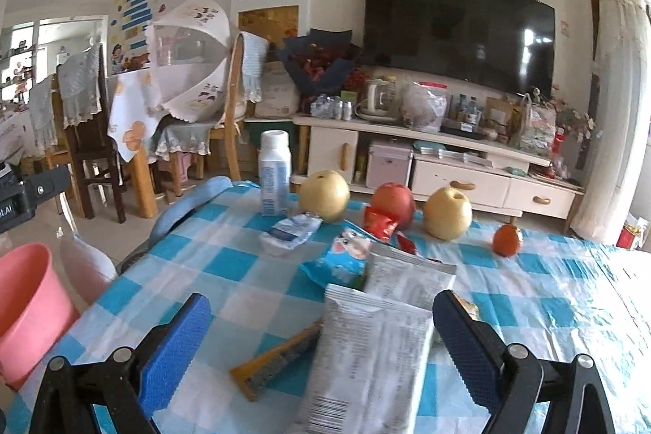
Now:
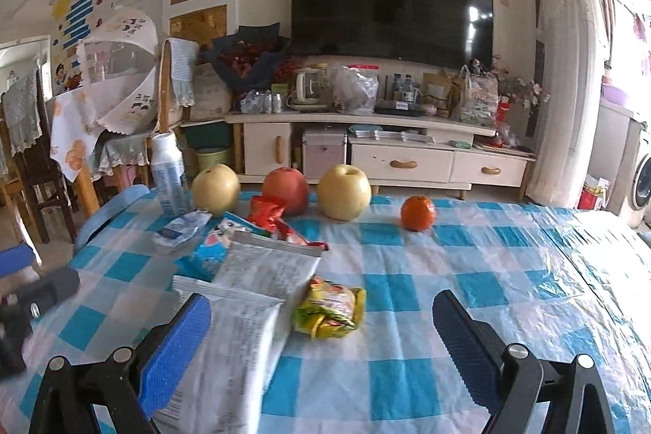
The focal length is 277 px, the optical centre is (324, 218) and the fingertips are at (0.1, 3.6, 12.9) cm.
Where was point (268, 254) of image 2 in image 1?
[411, 269]
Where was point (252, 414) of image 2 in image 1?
[412, 416]
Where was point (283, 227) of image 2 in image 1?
[406, 242]
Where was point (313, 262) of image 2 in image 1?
[450, 279]
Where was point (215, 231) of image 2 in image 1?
[340, 239]
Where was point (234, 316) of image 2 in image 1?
[400, 326]
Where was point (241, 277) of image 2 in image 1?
[392, 289]
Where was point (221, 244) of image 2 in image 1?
[348, 252]
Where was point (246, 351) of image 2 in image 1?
[413, 359]
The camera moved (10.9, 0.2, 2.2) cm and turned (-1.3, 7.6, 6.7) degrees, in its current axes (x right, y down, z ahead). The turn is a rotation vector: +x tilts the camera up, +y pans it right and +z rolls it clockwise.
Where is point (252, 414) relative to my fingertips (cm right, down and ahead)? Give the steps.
Same point in image 1: (412, 416)
Lens distortion: too large to triangulate
Depth ≈ 14.6 cm
Right of the camera ≈ -4.8 cm
Down from the camera ≈ 13.1 cm
Offset = (right, down, depth) − fingertips = (-4.8, 13.1, 14.6) − (0.1, 3.6, 12.9) = (-4.9, 9.5, 1.7) cm
Would the fingertips close on that exact spot? no
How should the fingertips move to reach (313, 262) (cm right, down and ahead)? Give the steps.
Same point in image 1: (450, 279)
Lens distortion: too large to triangulate
Depth ≈ 24.8 cm
Right of the camera = (x − centre x) × depth / focal length = (313 − 324) × 24.8 / 277 = -1.0 cm
Down from the camera = (y − centre y) × depth / focal length = (262 − 218) × 24.8 / 277 = 3.9 cm
Offset = (right, down, depth) − fingertips = (-1.0, 3.9, 24.8) − (0.1, 3.6, 12.9) = (-1.1, 0.3, 11.9) cm
Would the fingertips close on that exact spot? no
